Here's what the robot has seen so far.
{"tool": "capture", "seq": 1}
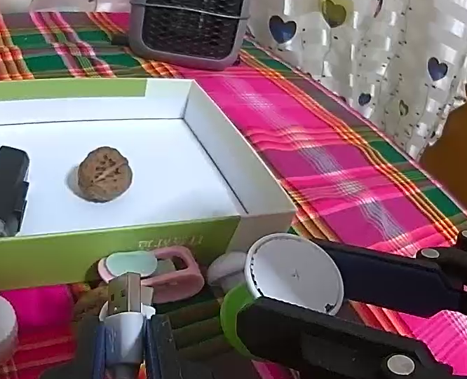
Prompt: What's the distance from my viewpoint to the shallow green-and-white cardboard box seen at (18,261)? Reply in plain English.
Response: Approximately 16.3 cm.

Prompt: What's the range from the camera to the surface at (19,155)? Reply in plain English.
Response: Around 20.8 cm.

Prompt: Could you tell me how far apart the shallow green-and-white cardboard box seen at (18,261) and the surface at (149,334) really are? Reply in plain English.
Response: Roughly 9.0 cm in a straight line.

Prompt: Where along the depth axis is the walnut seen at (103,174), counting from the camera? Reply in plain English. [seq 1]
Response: Approximately 22.3 cm.

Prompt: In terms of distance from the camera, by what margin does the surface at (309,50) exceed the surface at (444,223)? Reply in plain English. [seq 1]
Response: My estimate is 38.0 cm.

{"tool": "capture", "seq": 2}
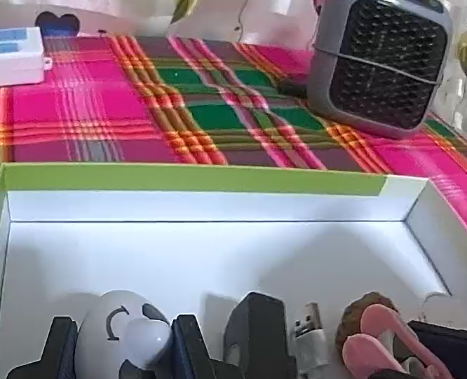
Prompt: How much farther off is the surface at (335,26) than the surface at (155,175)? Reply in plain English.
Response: The surface at (335,26) sits 13.0 cm further back.

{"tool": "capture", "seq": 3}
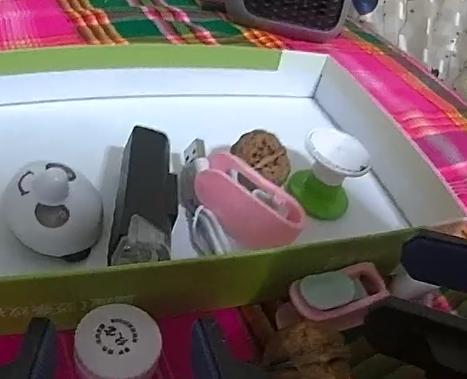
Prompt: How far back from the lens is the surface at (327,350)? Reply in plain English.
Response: It's about 13.1 cm away.

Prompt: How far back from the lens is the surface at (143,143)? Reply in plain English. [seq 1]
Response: Somewhere near 29.6 cm.

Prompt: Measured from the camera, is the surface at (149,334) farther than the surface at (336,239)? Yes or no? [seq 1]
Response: no

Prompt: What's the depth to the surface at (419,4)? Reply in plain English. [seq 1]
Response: Estimated at 79.7 cm.

